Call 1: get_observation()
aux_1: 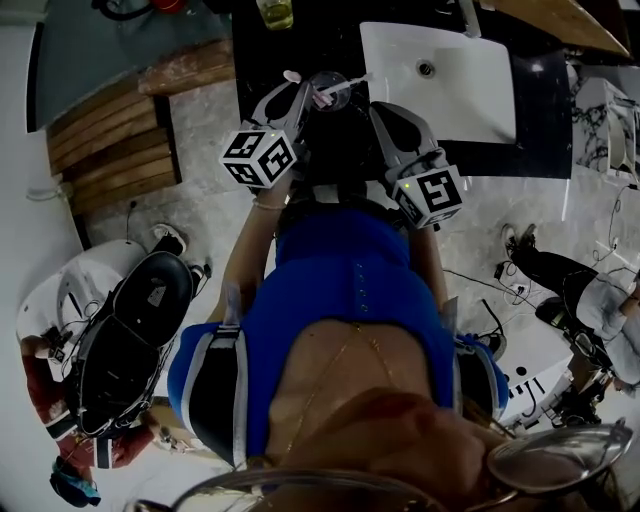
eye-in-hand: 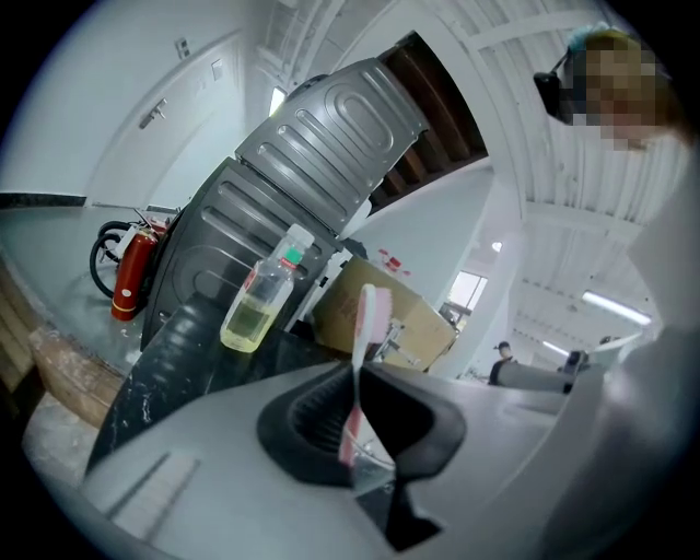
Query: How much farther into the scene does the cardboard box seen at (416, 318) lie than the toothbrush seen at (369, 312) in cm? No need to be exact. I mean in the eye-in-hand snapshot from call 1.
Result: 48
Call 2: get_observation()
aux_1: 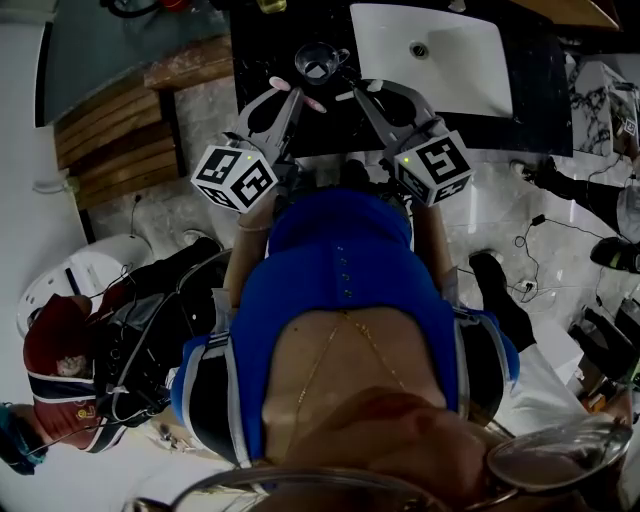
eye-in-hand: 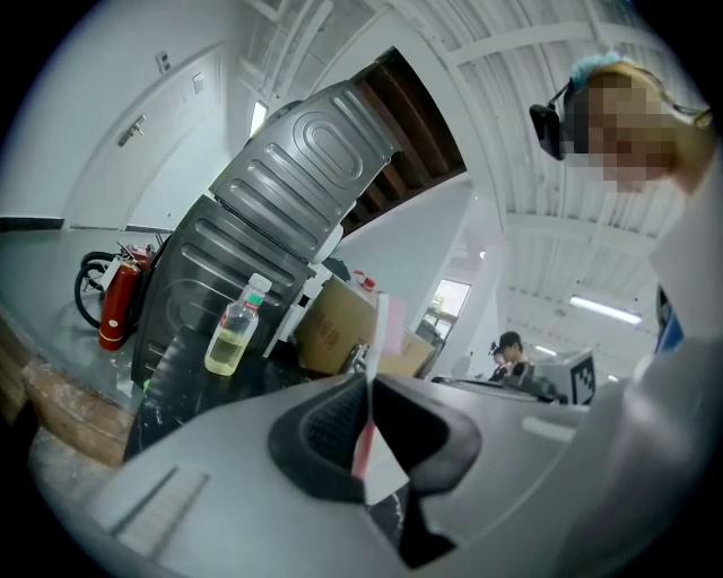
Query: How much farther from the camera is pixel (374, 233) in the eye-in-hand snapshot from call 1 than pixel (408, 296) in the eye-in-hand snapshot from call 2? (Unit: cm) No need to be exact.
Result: 74
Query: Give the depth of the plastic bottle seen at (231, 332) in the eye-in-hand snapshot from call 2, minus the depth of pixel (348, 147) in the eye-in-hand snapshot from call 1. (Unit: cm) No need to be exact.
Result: -27
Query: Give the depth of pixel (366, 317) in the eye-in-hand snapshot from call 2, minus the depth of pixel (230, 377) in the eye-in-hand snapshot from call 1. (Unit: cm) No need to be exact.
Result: 53
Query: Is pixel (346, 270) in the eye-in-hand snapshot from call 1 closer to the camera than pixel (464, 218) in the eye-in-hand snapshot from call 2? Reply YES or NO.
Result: YES
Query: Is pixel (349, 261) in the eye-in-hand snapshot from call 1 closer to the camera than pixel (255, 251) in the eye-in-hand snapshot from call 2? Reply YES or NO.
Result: NO
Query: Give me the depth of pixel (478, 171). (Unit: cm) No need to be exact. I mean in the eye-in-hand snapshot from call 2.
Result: 119
